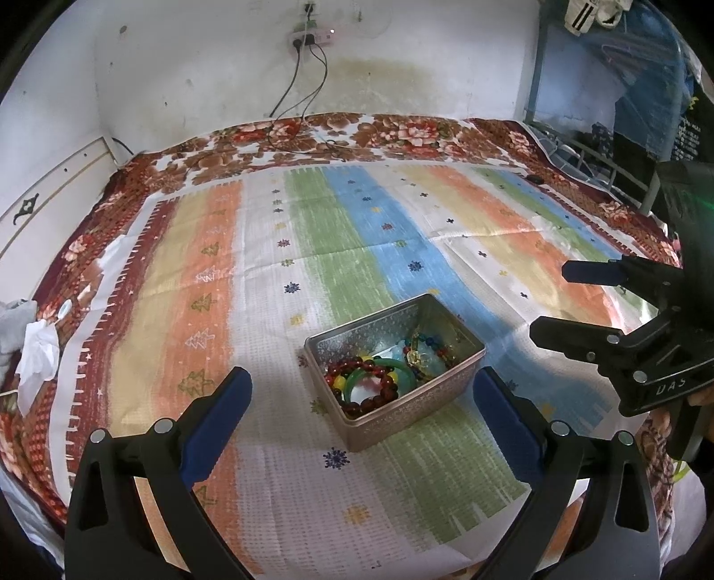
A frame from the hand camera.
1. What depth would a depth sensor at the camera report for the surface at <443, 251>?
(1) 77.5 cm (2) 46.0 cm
(2) 46.0 cm
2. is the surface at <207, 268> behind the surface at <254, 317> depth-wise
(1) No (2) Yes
(2) Yes
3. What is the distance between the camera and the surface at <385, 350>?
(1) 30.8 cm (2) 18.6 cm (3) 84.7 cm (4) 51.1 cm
(1) 30.8 cm
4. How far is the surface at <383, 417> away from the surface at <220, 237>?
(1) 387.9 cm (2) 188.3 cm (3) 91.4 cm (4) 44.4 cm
(4) 44.4 cm
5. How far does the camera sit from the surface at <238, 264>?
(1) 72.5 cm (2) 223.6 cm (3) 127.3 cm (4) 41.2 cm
(4) 41.2 cm
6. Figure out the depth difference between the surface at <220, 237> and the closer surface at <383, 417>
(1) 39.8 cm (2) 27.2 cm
(2) 27.2 cm
